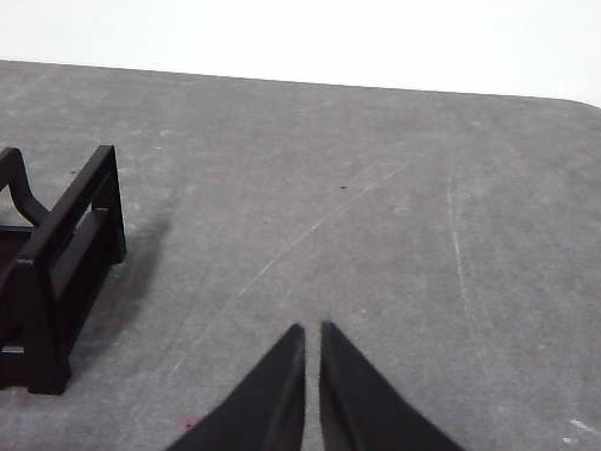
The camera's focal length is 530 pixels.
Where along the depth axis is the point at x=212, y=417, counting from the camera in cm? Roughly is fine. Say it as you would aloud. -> Eight centimetres
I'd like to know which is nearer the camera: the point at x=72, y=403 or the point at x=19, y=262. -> The point at x=19, y=262
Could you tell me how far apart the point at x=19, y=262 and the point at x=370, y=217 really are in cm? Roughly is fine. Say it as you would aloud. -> Twenty-seven centimetres
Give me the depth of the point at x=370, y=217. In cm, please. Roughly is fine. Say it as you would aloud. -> Forty-three centimetres
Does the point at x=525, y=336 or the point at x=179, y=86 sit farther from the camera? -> The point at x=179, y=86
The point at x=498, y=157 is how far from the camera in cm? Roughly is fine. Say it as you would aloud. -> Fifty-five centimetres
